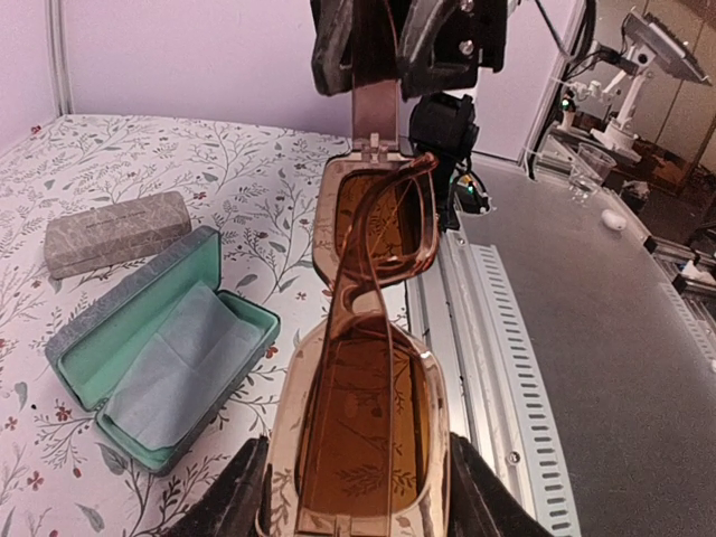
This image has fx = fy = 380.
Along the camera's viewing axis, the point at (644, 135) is 3343 millimetres out.
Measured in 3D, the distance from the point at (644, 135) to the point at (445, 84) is 4797 millimetres.
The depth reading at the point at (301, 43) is 597 millimetres.
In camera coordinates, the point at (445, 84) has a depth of 145 millimetres.
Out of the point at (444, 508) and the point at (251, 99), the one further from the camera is the point at (251, 99).
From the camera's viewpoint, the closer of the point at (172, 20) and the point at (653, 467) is the point at (653, 467).
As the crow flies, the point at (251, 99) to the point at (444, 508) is 730 millimetres.
